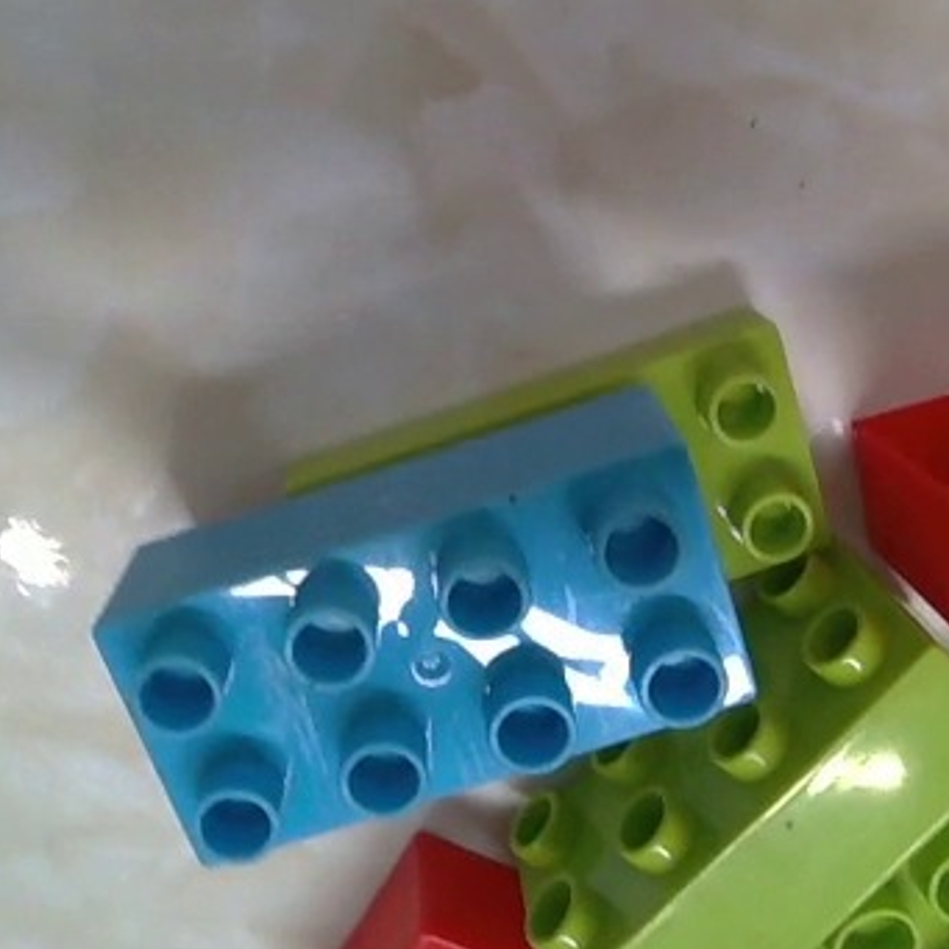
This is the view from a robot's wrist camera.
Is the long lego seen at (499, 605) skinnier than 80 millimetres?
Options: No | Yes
Yes

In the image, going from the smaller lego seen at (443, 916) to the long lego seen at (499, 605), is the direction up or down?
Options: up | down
up

